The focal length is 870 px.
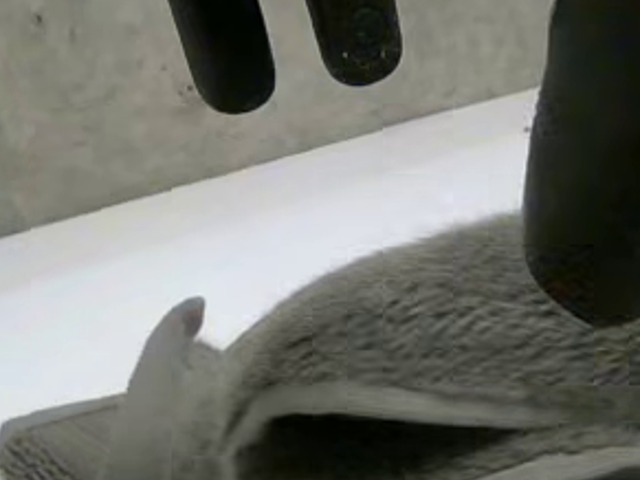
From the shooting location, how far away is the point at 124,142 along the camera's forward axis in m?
0.695

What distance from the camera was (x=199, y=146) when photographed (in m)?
0.732

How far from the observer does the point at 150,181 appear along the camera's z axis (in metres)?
0.711

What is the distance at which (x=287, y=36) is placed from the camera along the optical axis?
763 mm

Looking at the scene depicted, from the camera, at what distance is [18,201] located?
0.656 m

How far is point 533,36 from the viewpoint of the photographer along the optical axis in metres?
0.927

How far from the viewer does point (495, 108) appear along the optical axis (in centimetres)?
86.9

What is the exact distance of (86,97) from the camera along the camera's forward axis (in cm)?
67.3

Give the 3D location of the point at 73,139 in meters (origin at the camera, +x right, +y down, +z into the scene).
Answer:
(-0.193, -0.078, 0.672)

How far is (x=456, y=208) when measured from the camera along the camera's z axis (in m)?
0.596
